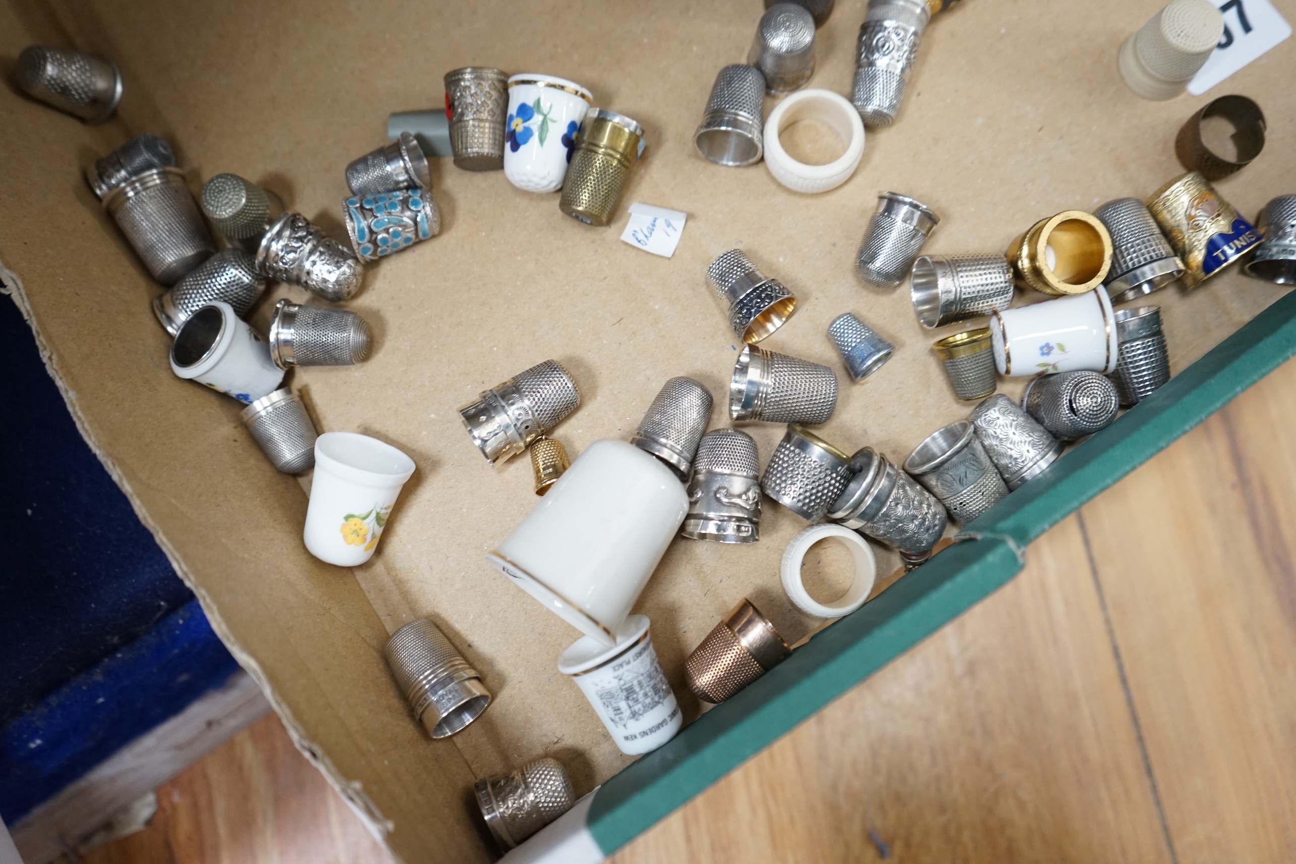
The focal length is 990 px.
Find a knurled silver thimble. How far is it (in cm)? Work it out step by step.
Location: (520, 410)
Opposite edges: (473, 439), (570, 377)
Apparent size = sqrt((570 - 473)^2 + (439 - 377)^2) = 115 px
True size: about 2.3 cm
Depth = focal length * true size / apparent size = 990 * 2.3 / 115 = 19.8 cm
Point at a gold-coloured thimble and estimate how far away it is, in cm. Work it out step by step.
Location: (1063, 254)
Opposite edges: (1010, 263), (1111, 242)
Apparent size = sqrt((1111 - 1010)^2 + (263 - 242)^2) = 103 px
True size: about 2.1 cm
Depth = focal length * true size / apparent size = 990 * 2.1 / 103 = 20.2 cm
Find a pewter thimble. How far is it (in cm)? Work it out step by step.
Location: (434, 679)
Opposite edges: (402, 627), (466, 726)
Apparent size = sqrt((466 - 402)^2 + (726 - 627)^2) = 118 px
True size: about 2.2 cm
Depth = focal length * true size / apparent size = 990 * 2.2 / 118 = 18.5 cm
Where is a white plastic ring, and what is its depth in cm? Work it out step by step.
Location: (823, 114)
Opposite edges: (792, 189), (835, 94)
Apparent size = sqrt((835 - 792)^2 + (189 - 94)^2) = 104 px
True size: about 2.2 cm
Depth = focal length * true size / apparent size = 990 * 2.2 / 104 = 20.9 cm
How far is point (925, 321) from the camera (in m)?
0.204
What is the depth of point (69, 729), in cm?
20.6
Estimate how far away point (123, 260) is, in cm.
20.2
